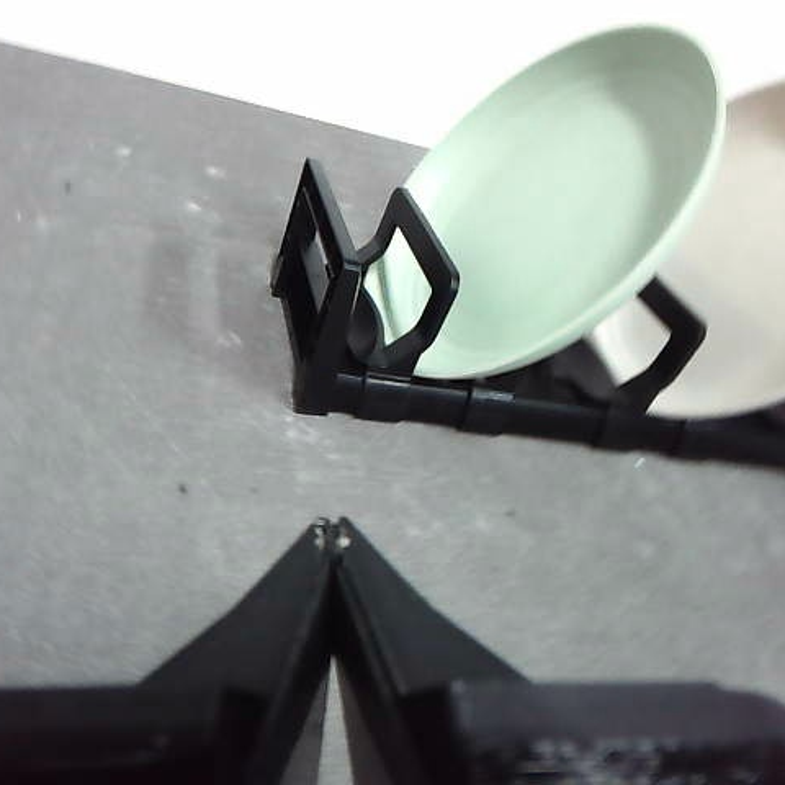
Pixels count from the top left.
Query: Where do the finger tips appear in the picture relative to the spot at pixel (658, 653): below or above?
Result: above
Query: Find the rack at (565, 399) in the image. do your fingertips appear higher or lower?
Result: lower
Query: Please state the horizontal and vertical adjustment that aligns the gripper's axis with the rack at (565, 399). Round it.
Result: 12 centimeters to the right, 7 centimeters down
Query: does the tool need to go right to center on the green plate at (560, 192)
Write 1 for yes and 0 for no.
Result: 1
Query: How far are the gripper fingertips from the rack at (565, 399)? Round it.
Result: approximately 29 centimeters
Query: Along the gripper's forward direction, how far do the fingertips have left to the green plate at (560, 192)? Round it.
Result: approximately 28 centimeters
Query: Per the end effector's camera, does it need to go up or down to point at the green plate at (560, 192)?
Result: up
